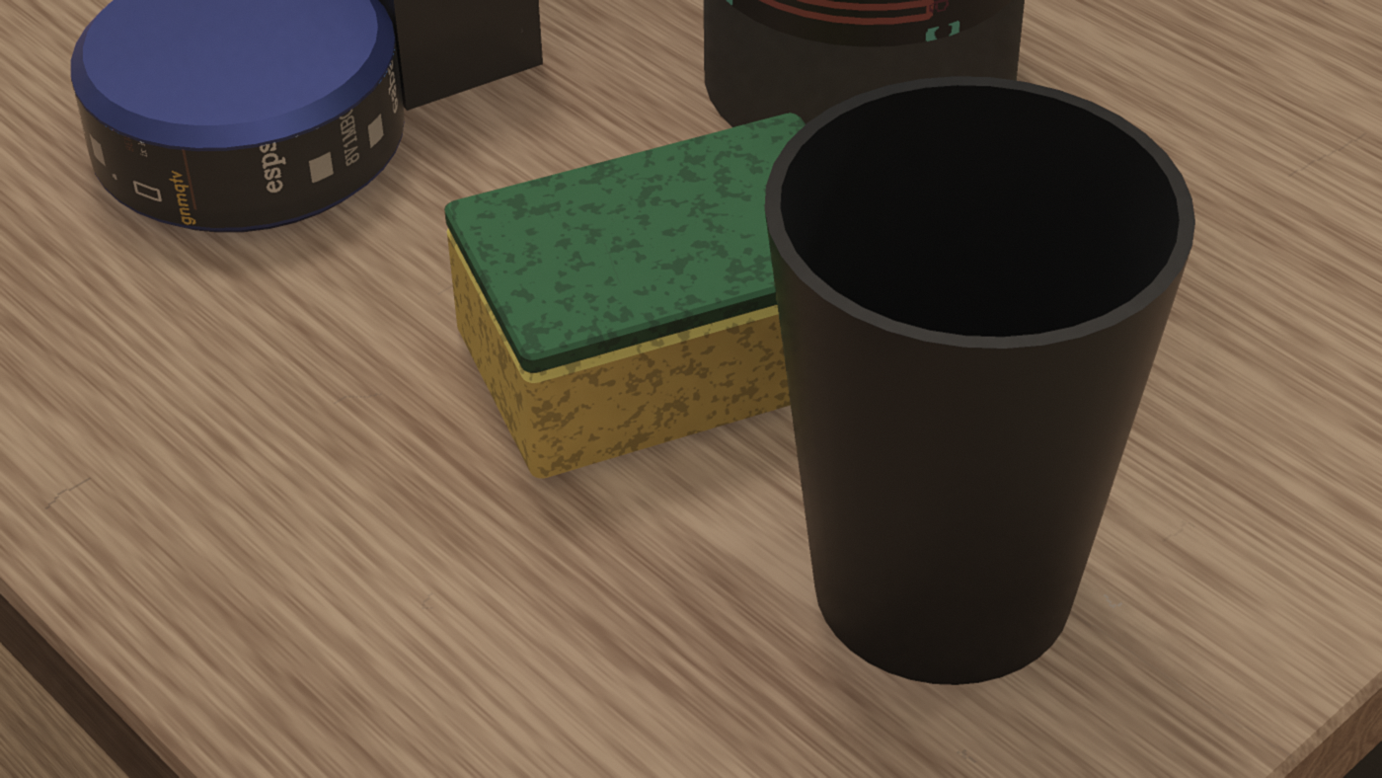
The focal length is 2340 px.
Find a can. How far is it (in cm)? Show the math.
Location: (238, 107)
Endpoints: (80, 116), (404, 116)
Apparent size = 404 − 80 = 324 px
Actual size ≈ 8.4 cm
Distance from the camera = focal length × actual size / apparent size = 2340 × 8.4 / 324 = 60.7 cm
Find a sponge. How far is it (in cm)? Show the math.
Location: (625, 297)
Endpoints: (614, 159), (686, 435)
Apparent size = √((686 − 614)² + (435 − 159)²) = 285 px
Actual size ≈ 7.0 cm
Distance from the camera = focal length × actual size / apparent size = 2340 × 7.0 / 285 = 57.5 cm
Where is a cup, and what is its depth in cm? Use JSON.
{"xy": [952, 427], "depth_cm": 43.4}
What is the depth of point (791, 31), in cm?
60.4
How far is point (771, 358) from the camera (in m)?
0.547
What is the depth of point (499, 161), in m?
0.633
